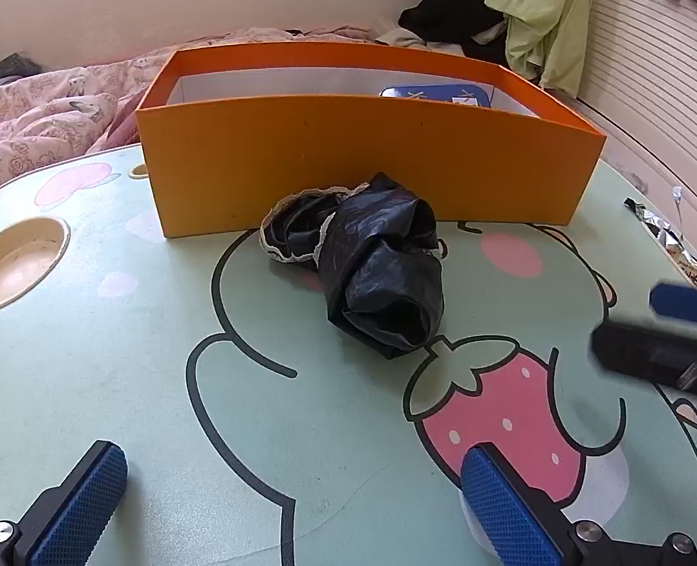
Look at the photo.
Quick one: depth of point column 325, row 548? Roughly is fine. approximately 90 millimeters
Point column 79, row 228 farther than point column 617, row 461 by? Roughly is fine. approximately 63 millimeters
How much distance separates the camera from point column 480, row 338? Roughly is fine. approximately 153 millimeters
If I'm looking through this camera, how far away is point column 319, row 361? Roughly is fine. approximately 136 millimeters
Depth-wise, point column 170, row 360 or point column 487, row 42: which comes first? point column 170, row 360
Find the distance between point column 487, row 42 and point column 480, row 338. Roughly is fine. approximately 1269 millimeters
